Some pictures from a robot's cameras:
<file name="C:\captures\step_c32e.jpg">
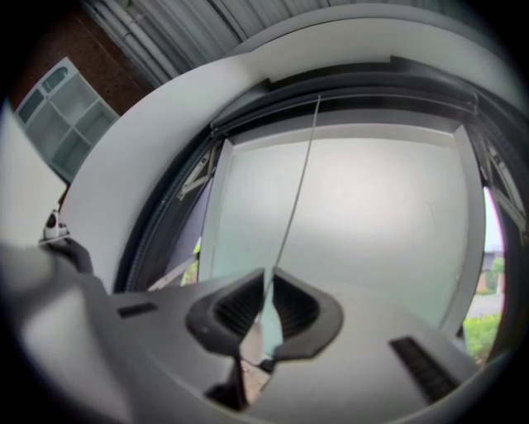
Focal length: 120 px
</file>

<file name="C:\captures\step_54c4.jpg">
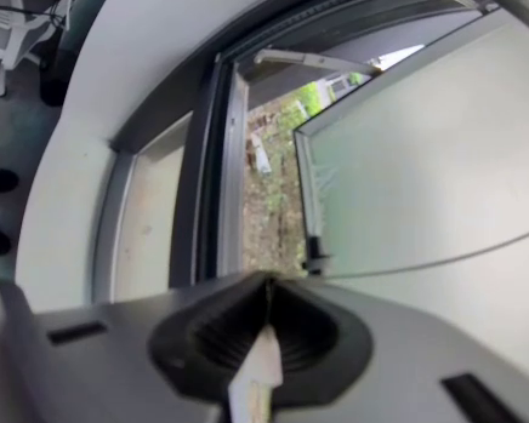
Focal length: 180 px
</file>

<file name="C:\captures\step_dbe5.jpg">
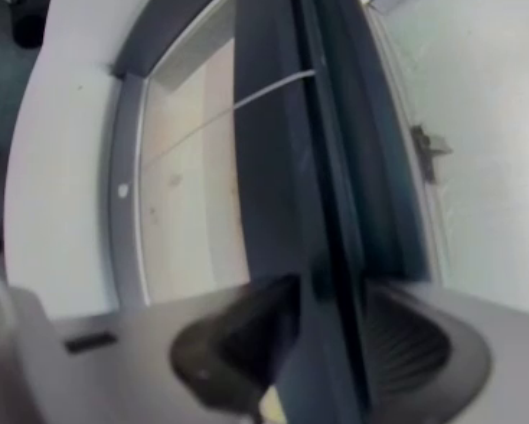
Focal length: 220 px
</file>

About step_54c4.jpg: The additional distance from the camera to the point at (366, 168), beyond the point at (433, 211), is 0.119 m.
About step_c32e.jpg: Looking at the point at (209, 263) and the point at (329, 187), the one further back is the point at (209, 263).
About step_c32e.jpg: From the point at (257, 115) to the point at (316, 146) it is 0.182 m.
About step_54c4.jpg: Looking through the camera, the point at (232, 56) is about 0.292 m away.
